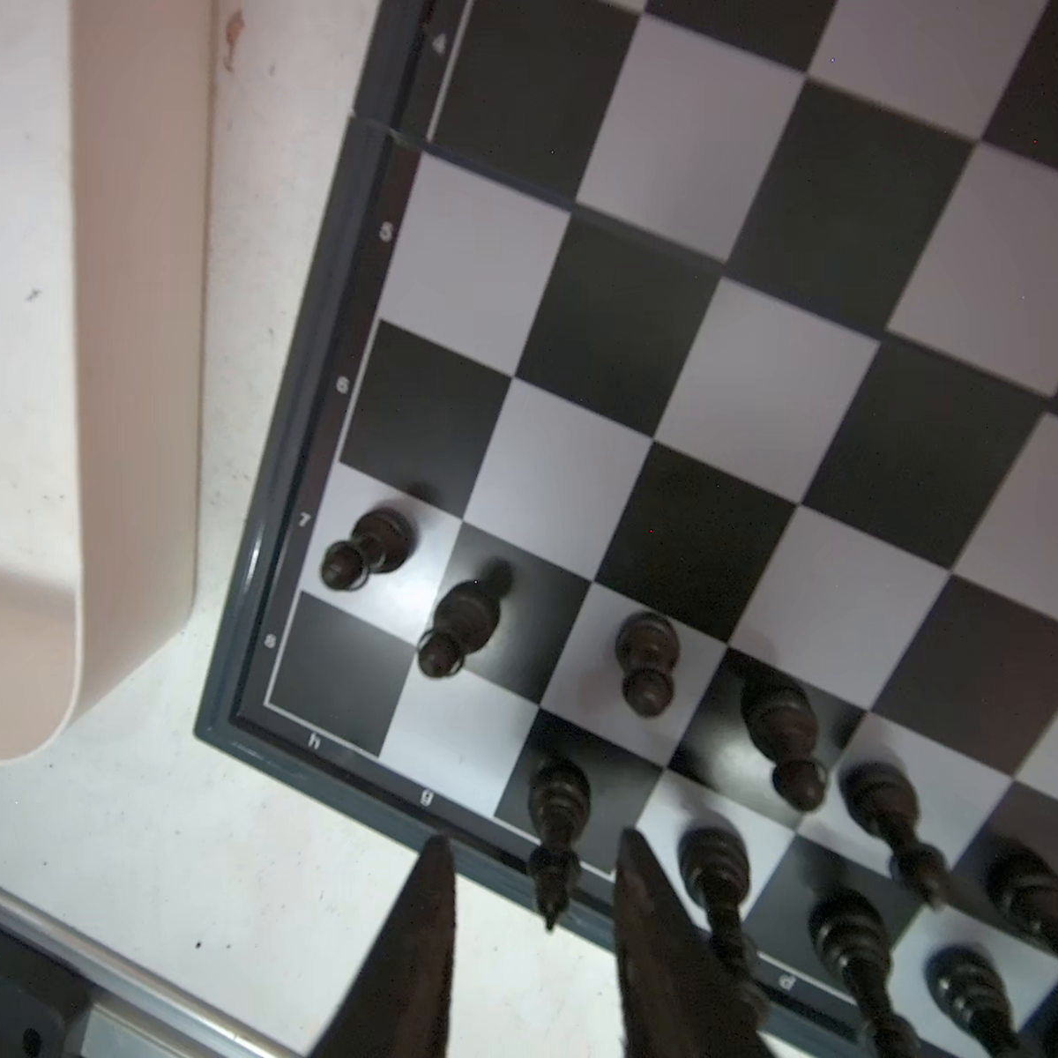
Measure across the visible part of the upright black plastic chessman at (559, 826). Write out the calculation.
True size ≈ 2.8 cm
Edge pixels: (558, 921), (560, 758)
Size in pixels = √((560 - 558)² + (921 - 758)²) = 163 px
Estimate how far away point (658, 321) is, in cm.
10.2
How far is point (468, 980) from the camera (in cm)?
16.2
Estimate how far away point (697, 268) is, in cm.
10.0
